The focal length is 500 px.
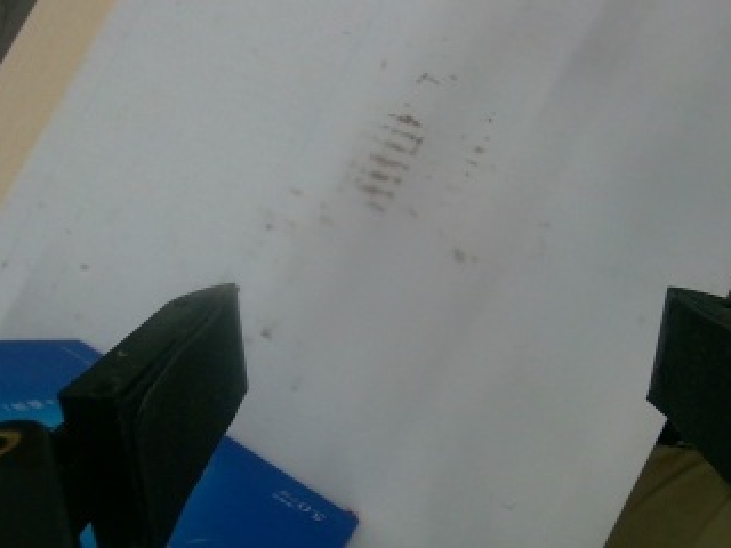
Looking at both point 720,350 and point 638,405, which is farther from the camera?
point 638,405

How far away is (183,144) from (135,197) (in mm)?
54

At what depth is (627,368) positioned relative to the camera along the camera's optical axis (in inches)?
11.99

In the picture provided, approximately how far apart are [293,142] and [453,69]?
0.415 ft

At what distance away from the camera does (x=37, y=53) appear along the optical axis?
1.465 ft

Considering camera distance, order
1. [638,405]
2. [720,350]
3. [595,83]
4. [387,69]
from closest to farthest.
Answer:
1. [720,350]
2. [638,405]
3. [595,83]
4. [387,69]

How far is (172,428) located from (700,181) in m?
0.351

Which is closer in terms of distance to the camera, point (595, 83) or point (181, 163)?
point (595, 83)

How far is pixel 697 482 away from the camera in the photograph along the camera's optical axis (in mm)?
406

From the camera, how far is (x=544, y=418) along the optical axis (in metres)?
0.310

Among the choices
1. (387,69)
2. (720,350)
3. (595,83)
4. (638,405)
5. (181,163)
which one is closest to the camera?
(720,350)

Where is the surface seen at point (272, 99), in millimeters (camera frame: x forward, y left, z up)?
(375, 68, 130)

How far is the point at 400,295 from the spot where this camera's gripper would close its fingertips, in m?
0.225

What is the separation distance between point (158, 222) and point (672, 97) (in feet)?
1.229

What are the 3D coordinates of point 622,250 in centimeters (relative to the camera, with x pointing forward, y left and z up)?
(31.3, -16.8, 1.6)

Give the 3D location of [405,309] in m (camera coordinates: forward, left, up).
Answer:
(0.336, -0.028, -0.024)

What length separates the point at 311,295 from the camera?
0.350 m

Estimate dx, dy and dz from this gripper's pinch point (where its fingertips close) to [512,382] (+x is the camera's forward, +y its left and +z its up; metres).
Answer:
(0.204, -0.079, -0.063)

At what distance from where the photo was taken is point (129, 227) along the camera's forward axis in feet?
1.265

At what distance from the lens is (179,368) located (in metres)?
0.074

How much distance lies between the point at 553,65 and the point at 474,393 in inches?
9.16

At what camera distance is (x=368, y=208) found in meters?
0.349

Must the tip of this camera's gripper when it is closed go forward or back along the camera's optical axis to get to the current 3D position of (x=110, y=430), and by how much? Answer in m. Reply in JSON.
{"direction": "back", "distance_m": 0.050}

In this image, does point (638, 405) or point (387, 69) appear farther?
point (387, 69)

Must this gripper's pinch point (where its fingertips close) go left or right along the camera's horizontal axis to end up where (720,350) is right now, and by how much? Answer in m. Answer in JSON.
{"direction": "right", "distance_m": 0.039}

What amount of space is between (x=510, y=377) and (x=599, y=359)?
0.058 meters

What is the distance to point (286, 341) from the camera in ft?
1.146
